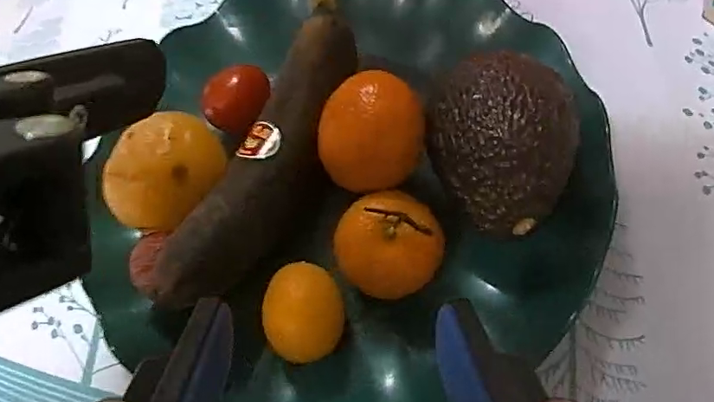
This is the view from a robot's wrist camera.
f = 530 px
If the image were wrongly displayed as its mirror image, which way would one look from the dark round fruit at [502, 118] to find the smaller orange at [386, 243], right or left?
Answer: right
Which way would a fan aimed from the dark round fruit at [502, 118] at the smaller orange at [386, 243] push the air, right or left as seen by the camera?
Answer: left
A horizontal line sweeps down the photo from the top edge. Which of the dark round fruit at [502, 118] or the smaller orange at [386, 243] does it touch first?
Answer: the dark round fruit
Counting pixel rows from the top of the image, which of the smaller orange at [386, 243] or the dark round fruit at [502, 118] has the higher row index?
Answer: the smaller orange
